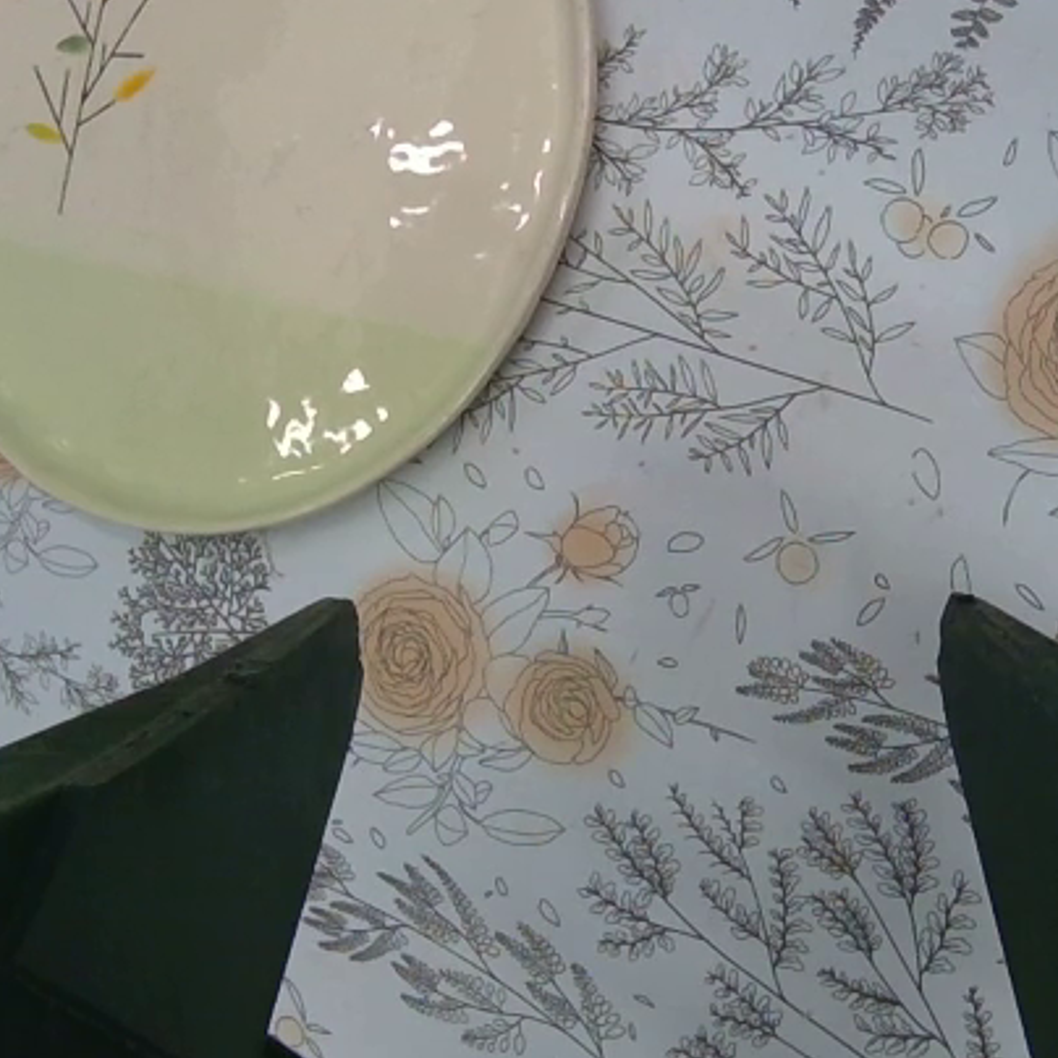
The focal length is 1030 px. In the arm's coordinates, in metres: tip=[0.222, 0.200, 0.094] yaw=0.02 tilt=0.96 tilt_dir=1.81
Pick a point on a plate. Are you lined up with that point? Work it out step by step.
Plate: pixel (242, 137)
Spot straight below the gripper: (765, 596)
Offset right in the picture ≈ -0.132 m
Offset up in the picture ≈ 0.115 m
Picture right, in the arm's axes = (cos(yaw), sin(yaw)) = (cos(0.02), sin(0.02)) = (1.000, 0.020)
Picture up, in the arm's axes = (-sin(yaw), cos(yaw)) = (-0.020, 1.000)
Move = offset right × picture right + offset up × picture up = -0.132 × (1.000, 0.020) + 0.115 × (-0.020, 1.000) = (-0.134, 0.112) m
Target = tip + move = (0.222, 0.200) + (-0.134, 0.112) = (0.088, 0.312) m
Distance to move = √((-0.134)² + 0.112²) = 0.175 m
Lined up (within 0.02 m)? 0.175 ≥ 0.02, so no
